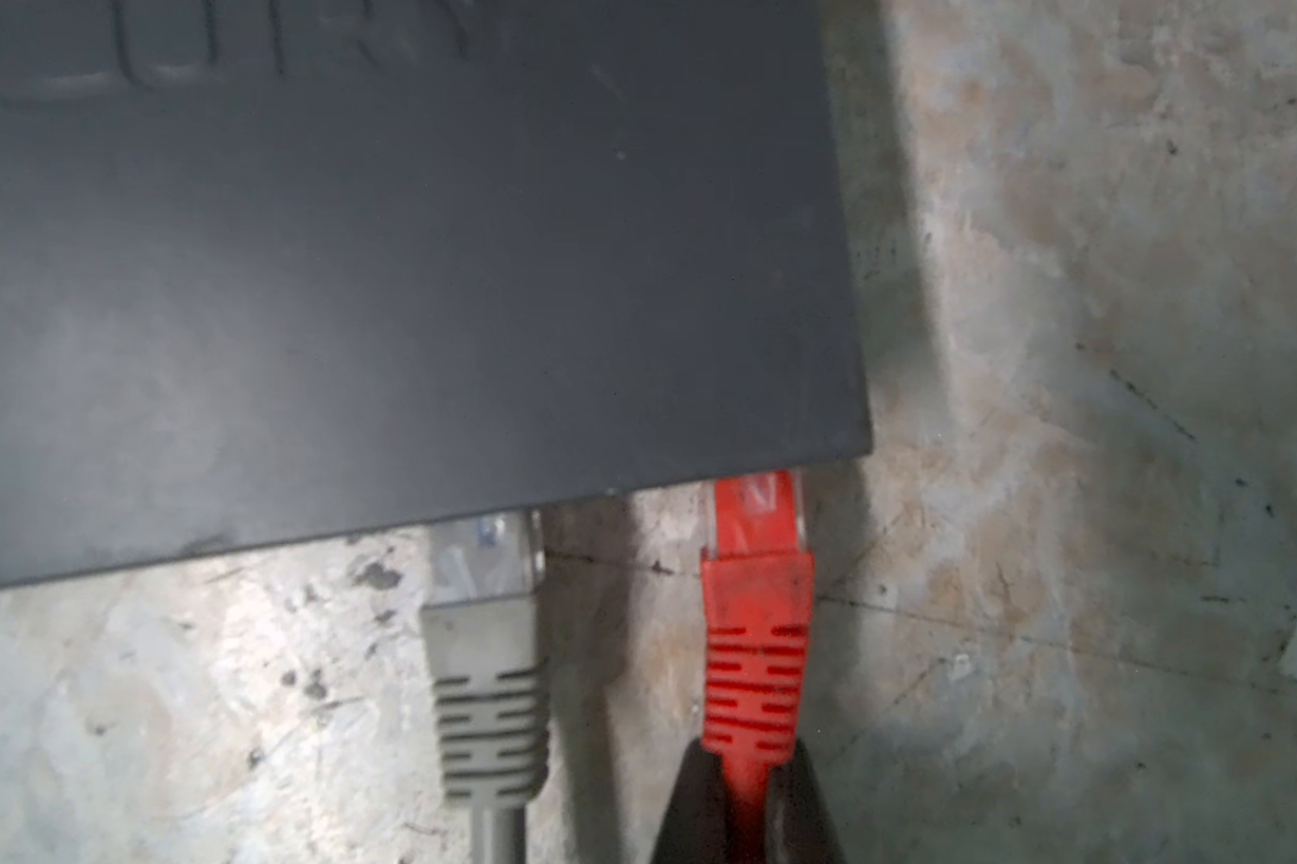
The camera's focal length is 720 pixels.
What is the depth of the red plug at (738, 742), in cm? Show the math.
Actual size ≈ 1.1 cm
Endpoints: (703, 742), (795, 742)
Size in pixels = 795 - 703 = 92 px
Distance from the camera = focal length × actual size / size in pixels = 720 × 1.1 / 92 = 8.6 cm
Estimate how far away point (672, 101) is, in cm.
8.1
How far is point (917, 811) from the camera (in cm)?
10.1
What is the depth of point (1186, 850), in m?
0.105
